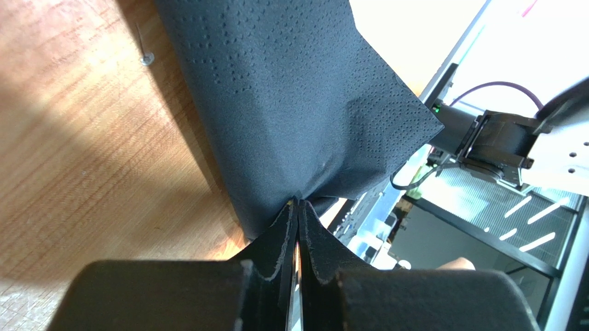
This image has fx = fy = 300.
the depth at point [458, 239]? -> Approximately 393.8 cm
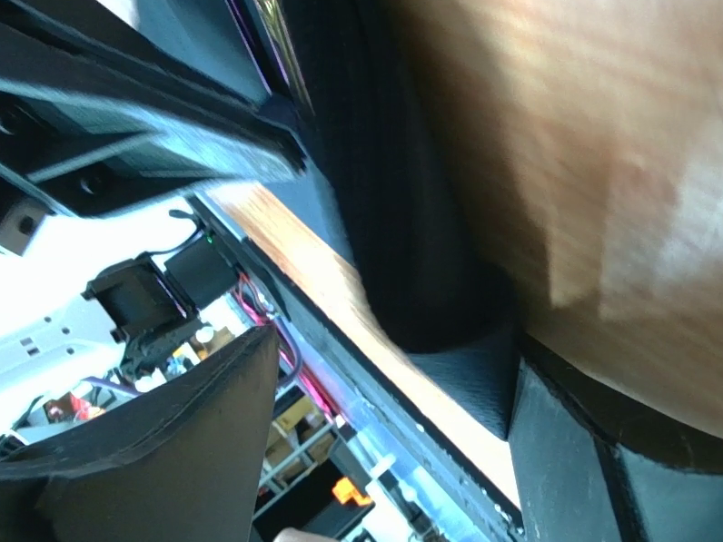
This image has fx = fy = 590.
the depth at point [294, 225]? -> Approximately 29.3 cm
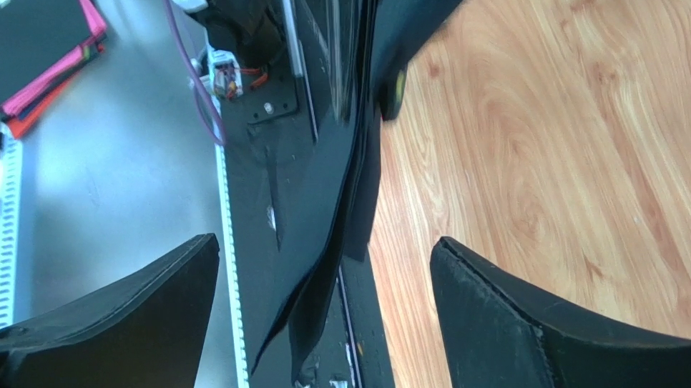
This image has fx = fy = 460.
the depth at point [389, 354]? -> Approximately 46.5 cm
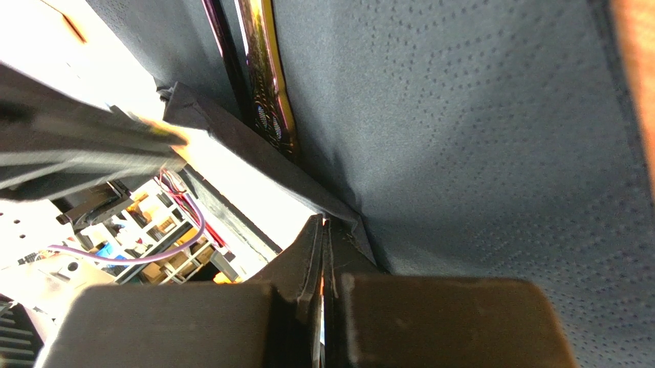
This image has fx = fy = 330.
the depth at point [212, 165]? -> Approximately 28.9 cm
